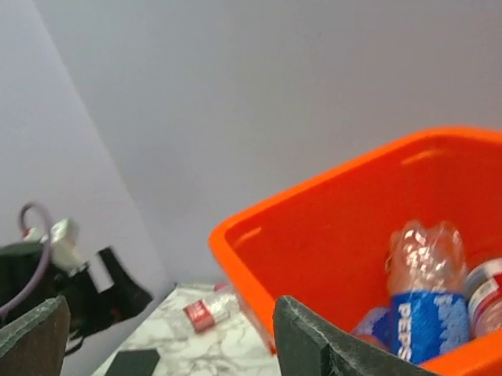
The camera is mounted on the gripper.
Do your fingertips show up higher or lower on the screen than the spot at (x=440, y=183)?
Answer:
lower
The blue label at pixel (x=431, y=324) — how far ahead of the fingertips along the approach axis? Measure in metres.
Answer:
0.098 metres
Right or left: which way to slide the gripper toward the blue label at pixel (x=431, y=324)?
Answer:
right
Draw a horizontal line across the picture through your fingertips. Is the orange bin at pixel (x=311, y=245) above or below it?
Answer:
above
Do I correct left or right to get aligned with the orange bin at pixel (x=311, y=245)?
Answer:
right
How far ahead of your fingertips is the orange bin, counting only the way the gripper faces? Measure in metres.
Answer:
0.241 metres
